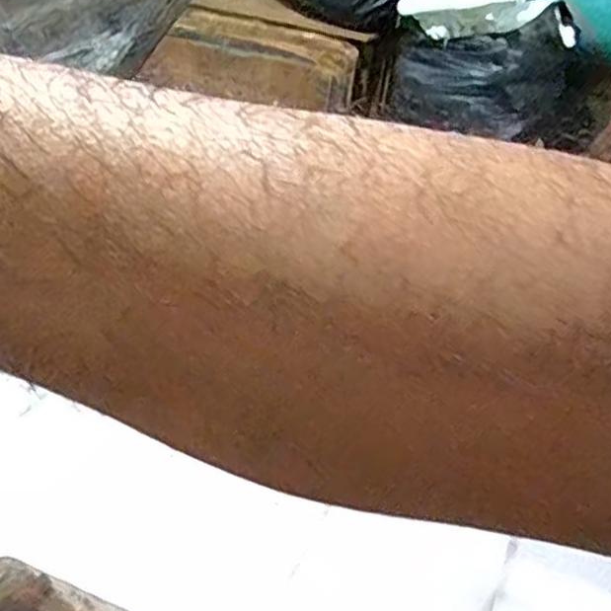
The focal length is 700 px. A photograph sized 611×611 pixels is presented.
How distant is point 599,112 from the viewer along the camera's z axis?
1925mm

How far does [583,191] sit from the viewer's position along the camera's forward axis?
118mm

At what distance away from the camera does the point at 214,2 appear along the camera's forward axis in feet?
6.504

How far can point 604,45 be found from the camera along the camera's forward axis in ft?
5.769

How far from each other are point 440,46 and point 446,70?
6.6cm

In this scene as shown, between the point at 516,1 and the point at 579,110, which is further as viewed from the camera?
the point at 579,110

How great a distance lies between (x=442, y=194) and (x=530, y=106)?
5.590 ft

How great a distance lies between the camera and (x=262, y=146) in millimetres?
117

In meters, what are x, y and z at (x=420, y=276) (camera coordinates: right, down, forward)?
(0.019, -0.005, 0.112)

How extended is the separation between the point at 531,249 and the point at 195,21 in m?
1.944

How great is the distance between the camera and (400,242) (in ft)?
0.371

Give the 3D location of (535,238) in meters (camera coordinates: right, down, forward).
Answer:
(0.038, -0.011, 0.114)

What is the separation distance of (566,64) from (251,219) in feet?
6.046

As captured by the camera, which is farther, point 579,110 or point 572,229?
point 579,110

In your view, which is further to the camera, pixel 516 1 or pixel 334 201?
pixel 516 1

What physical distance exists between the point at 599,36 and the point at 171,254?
1.914 metres

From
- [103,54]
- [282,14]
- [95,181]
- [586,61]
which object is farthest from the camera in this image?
[282,14]

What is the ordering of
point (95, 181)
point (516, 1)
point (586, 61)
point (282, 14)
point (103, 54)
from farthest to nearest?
point (282, 14), point (586, 61), point (516, 1), point (103, 54), point (95, 181)

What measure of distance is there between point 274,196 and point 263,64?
1682mm

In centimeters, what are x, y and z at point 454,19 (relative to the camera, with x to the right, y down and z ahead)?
(34.9, -67.1, 161.4)

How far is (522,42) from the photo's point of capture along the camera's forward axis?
165.0cm

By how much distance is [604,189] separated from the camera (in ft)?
0.391

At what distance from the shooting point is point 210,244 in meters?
0.111
